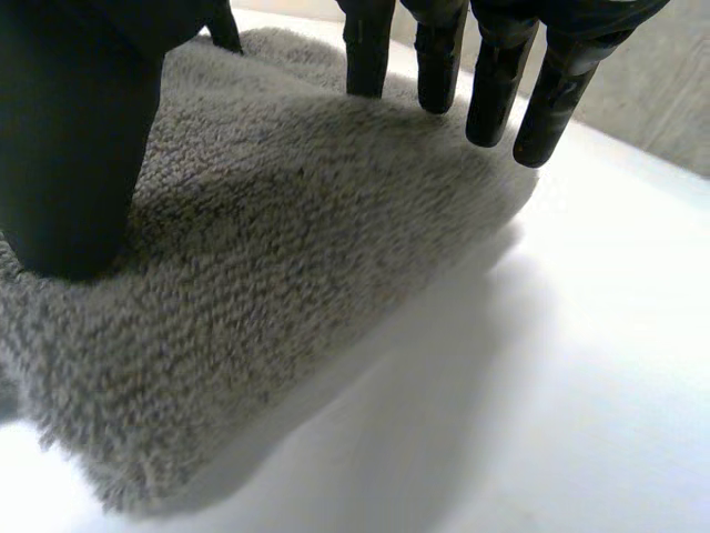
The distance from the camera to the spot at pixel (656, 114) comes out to 51.6 centimetres.
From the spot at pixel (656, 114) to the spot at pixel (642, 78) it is 4.7 centimetres.
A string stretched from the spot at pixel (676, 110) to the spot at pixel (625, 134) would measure 5.6 centimetres.
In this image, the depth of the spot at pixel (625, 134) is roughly 54.5 centimetres.
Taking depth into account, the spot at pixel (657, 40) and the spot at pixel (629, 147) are 11.9 centimetres apart.
